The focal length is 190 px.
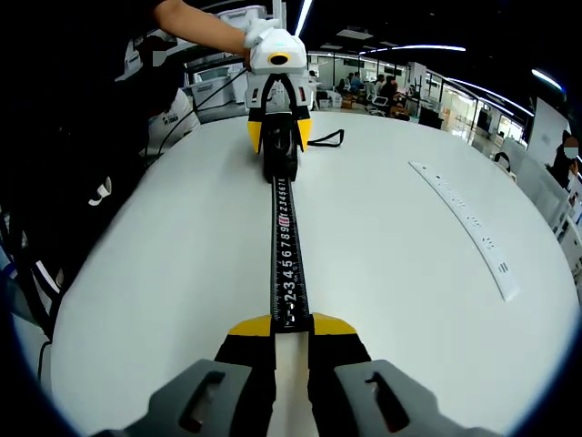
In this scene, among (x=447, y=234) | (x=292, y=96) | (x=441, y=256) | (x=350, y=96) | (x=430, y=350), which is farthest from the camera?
(x=350, y=96)

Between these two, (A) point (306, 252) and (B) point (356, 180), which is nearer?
(A) point (306, 252)

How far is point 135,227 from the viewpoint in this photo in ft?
0.650

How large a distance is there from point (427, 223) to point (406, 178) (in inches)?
4.12

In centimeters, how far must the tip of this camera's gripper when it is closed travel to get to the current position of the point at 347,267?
5.7

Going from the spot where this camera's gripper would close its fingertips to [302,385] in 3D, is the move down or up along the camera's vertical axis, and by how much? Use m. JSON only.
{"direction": "down", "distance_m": 0.039}

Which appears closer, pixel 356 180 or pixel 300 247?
pixel 300 247

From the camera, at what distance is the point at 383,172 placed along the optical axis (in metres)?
0.273

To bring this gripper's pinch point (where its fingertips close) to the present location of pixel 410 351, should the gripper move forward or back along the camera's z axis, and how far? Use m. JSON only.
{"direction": "back", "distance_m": 0.029}

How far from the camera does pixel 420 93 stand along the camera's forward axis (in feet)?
10.618

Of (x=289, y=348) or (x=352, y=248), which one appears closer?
(x=289, y=348)

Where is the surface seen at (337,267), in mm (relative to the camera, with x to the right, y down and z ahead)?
(36, 36, 156)

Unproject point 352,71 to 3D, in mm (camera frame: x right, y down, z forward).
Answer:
(1716, -4527, 4158)

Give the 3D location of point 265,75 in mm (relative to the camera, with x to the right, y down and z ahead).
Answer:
(-42, -222, 221)

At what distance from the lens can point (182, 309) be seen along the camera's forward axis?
126mm

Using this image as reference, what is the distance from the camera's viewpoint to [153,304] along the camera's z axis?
0.125m

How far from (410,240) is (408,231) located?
13 millimetres

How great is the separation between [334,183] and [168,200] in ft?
0.781

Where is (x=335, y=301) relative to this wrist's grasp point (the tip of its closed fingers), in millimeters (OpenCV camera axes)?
(26, -4, 8)

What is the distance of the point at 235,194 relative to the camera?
0.237 m

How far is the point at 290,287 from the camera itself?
13.2cm

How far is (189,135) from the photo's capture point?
1.686 feet

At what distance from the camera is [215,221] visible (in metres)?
0.200

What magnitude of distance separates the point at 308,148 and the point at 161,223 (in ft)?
0.904

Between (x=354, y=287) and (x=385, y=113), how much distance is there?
4.757 meters

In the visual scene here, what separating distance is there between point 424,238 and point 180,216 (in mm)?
285

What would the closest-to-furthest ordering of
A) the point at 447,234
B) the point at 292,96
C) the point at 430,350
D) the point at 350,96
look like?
the point at 430,350
the point at 447,234
the point at 292,96
the point at 350,96
